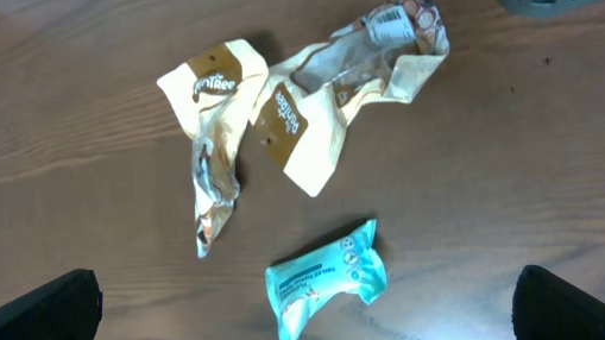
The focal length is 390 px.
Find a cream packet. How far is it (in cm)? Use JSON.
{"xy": [376, 62], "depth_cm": 35.7}
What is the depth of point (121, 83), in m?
0.519
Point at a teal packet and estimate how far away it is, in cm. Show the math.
Location: (341, 268)
Opposite edges: (275, 311), (381, 260)
Size in pixels = √((381 − 275)² + (311 − 260)²) = 118 px
Real size ≈ 10.8 cm
Depth = focal length × real size / size in pixels = 390 × 10.8 / 118 = 35.7 cm
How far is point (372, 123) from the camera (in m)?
0.392
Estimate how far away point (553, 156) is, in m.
0.333
